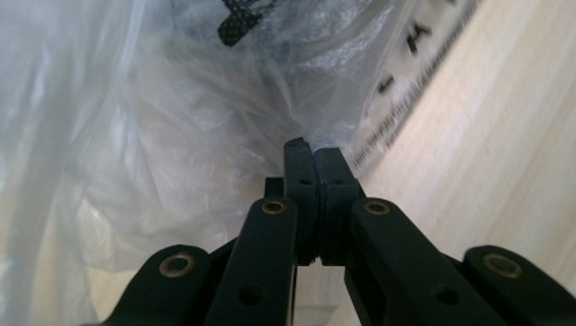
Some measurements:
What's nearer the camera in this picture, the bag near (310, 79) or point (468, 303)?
The nearer one is point (468, 303).

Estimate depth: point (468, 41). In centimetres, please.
Its depth is about 12.6 centimetres.

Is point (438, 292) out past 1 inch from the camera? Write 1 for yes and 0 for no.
1

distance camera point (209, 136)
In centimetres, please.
12.9 centimetres or so.

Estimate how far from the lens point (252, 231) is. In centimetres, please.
Somewhere near 6.6 centimetres.

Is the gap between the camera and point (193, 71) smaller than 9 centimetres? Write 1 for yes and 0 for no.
0

